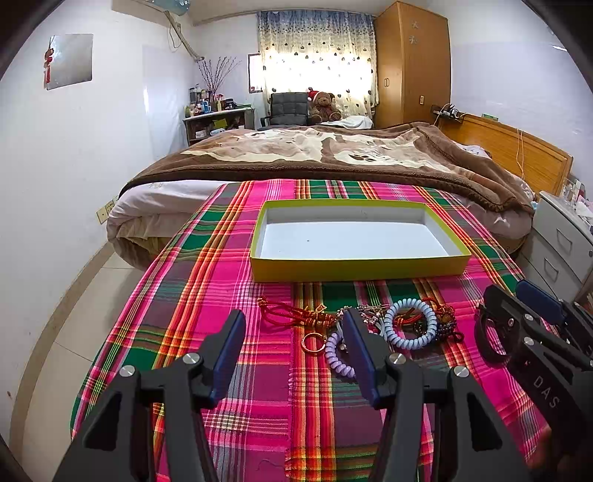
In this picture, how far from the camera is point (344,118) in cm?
224.8
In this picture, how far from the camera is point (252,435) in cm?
12.2
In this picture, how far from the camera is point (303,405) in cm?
14.4
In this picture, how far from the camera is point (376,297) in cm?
23.0
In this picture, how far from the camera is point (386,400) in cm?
6.2
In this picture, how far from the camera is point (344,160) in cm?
88.6
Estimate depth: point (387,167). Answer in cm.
77.5
